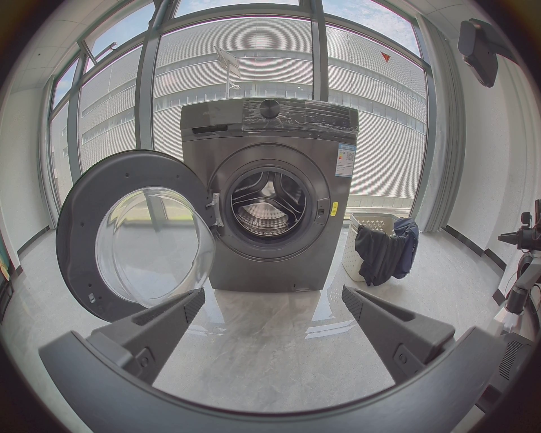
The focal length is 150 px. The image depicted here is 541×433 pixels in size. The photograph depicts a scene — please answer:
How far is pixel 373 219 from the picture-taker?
33.09 inches

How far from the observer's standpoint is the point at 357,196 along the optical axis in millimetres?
1359

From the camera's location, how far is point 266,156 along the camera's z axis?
44.5 cm

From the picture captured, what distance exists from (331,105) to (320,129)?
0.09 metres

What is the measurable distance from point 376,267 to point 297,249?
16.99 inches

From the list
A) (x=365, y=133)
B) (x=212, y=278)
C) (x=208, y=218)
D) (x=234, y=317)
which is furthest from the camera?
(x=365, y=133)

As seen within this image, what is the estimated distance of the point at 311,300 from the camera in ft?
2.21

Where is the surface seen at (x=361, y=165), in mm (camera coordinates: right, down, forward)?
(881, -488, 1216)

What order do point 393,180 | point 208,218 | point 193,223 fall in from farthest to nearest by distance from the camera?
point 393,180 > point 208,218 > point 193,223

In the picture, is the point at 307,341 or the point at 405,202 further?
the point at 405,202

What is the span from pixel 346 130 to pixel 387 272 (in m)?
0.76

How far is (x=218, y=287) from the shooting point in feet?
2.28

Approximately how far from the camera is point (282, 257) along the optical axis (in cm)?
60.8

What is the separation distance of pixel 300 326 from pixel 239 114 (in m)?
0.84

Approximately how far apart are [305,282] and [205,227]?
54.8cm

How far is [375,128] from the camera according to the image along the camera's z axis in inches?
41.73

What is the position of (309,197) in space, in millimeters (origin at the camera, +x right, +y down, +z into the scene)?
(139, -64, 501)

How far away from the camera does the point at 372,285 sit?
0.71 metres

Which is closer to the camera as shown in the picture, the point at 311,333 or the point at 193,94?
the point at 311,333

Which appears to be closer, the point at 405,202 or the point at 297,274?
the point at 297,274

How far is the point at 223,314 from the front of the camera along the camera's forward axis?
591 mm

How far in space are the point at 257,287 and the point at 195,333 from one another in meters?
0.36

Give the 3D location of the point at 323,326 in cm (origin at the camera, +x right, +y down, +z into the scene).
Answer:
(24.2, 49.6, 53.6)
